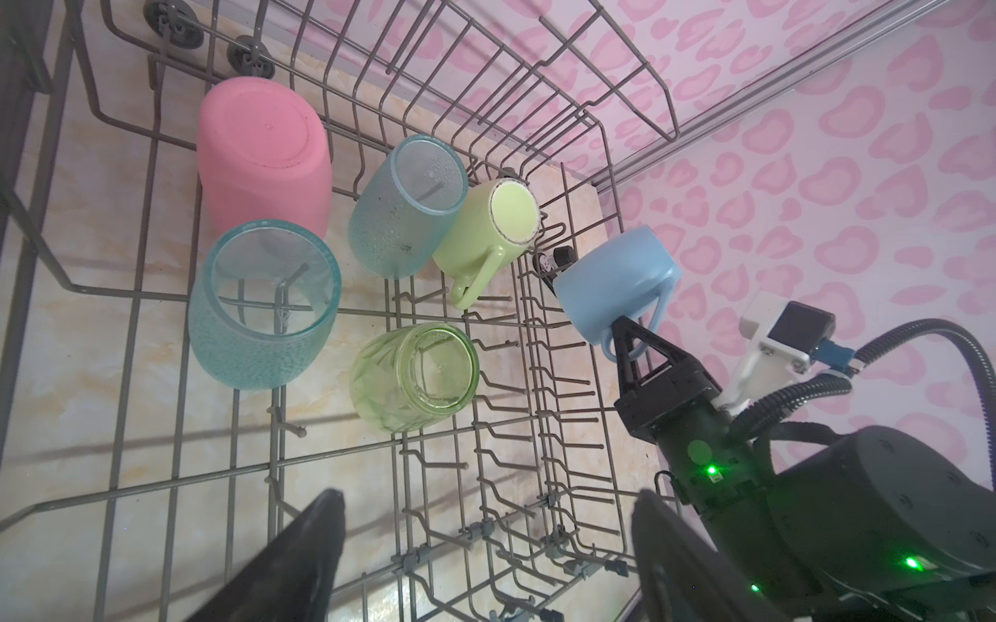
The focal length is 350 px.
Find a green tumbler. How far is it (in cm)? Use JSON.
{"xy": [415, 377], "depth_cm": 23.3}
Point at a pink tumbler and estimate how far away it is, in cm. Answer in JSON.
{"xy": [263, 156], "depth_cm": 18.3}
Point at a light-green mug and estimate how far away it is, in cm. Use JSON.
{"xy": [493, 231], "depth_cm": 29.5}
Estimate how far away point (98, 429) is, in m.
0.215
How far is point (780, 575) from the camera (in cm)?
19.7
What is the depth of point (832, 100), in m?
0.568
